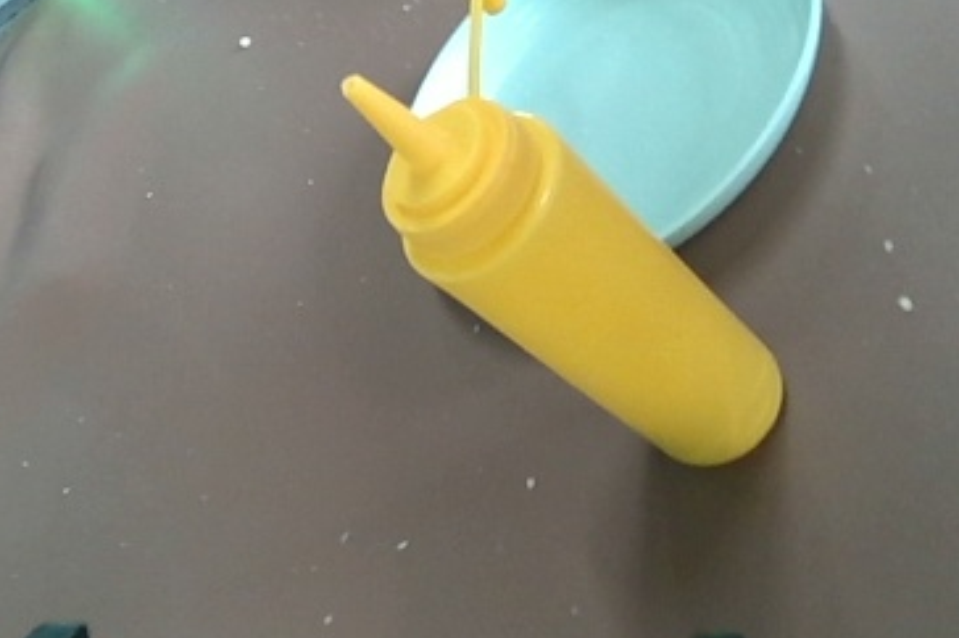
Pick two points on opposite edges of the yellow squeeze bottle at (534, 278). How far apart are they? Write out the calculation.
Physical size ≈ 4.4 cm
Edges: (490, 322), (616, 198)
Size in pixels = √((616 - 490)² + (322 - 198)²) = 177 px
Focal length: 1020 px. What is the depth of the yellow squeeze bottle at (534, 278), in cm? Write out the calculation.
Distance from the camera = focal length · physical size / size in pixels = 1020 · 4.4 / 177 = 25.4 cm
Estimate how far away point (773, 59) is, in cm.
38.5
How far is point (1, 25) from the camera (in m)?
1.10
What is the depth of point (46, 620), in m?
0.51
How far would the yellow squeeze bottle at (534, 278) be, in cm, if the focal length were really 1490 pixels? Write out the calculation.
Distance from the camera = focal length · physical size / size in pixels = 1490 · 4.4 / 177 = 37.0 cm
